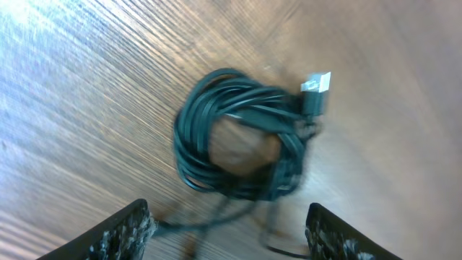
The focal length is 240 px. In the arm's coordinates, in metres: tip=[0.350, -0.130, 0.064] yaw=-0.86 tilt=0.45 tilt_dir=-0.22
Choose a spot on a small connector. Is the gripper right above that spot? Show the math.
Small connector: pixel (315, 87)
Spot straight below the gripper: (193, 163)
Gap right in the picture ~ 0.091 m
Gap up in the picture ~ 0.051 m
Picture right, in the arm's axes = (cos(yaw), sin(yaw)) = (cos(-0.86), sin(-0.86)) = (0.652, -0.758)
Picture up, in the arm's axes = (-sin(yaw), cos(yaw)) = (0.758, 0.652)
Move = gap right * picture right + gap up * picture up = 0.091 * (0.652, -0.758) + 0.051 * (0.758, 0.652) = (0.098, -0.036) m
New position = tip + move = (0.350, -0.130) + (0.098, -0.036) = (0.448, -0.166) m
Distance to move = sqrt(0.098**2 + (-0.036)**2) = 0.104 m
Lined up (within 0.02 m)? 0.104 >= 0.02, so no
